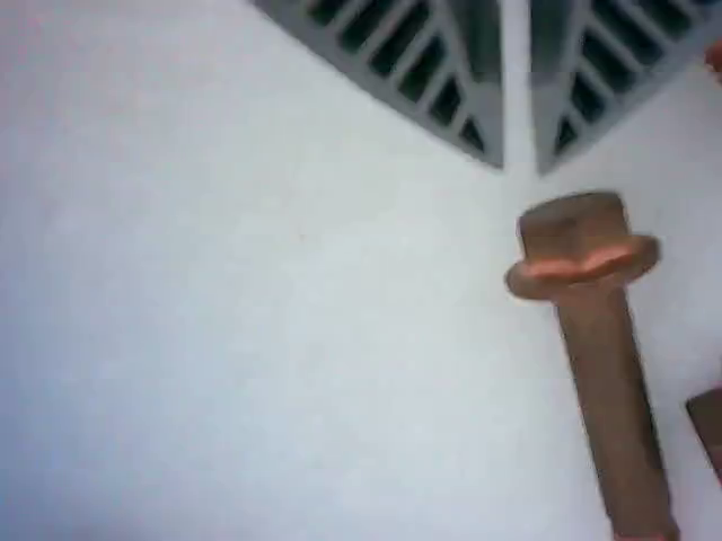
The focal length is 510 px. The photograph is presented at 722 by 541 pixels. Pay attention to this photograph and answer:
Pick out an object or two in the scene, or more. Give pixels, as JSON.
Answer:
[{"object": "short copper-coloured bolt", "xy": [593, 338]}]

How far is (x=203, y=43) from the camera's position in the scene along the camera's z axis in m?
0.166

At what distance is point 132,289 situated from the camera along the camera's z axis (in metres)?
0.146

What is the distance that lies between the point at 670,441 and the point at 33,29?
23.2 centimetres

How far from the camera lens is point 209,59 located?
0.165 meters

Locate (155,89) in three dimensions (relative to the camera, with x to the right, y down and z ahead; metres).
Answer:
(-0.065, -0.057, 0.161)

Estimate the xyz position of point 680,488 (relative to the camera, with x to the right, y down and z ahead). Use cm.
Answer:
(9.0, 6.1, 14.3)

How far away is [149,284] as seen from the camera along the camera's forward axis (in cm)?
14.7

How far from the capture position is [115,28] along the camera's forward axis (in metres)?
0.165

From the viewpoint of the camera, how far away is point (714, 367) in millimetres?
151

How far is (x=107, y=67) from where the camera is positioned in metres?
0.162

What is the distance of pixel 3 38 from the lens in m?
0.162
